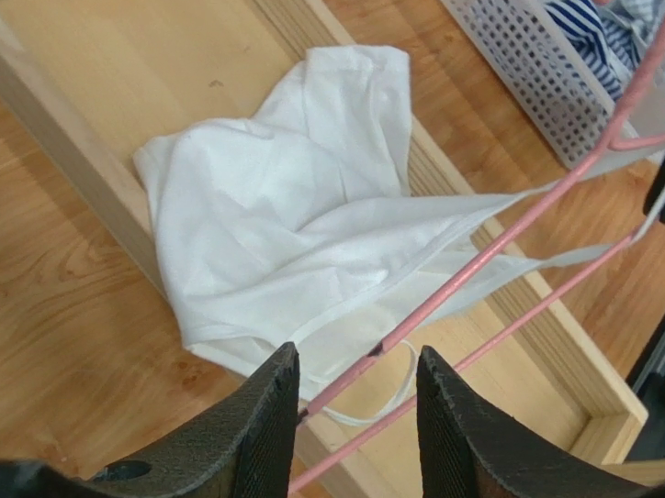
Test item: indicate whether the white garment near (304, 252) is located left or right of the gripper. left
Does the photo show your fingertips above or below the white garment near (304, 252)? below
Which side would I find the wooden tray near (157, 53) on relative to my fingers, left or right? left
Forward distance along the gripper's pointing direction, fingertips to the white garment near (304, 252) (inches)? 7.8
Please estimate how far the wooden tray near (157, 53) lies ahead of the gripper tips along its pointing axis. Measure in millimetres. 342
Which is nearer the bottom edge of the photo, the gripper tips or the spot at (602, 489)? the spot at (602, 489)
